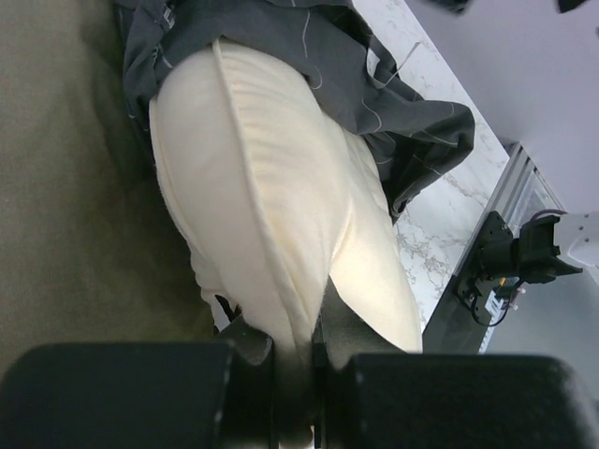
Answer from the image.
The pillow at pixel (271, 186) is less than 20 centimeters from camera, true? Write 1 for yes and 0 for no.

1

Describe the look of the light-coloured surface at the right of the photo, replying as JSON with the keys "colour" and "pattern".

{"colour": "white", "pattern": "grey marble-like veining"}

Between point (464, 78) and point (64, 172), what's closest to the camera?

point (64, 172)

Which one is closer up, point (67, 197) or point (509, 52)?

point (67, 197)

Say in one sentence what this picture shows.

A gripper's dark jaws are pinching the end of a cream-coloured pillow that is partly covered by dark grey fabric, with a marble-patterned surface and some robotic equipment to the right.

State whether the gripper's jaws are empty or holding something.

Holding something

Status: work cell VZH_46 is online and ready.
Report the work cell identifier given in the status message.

VZH_46

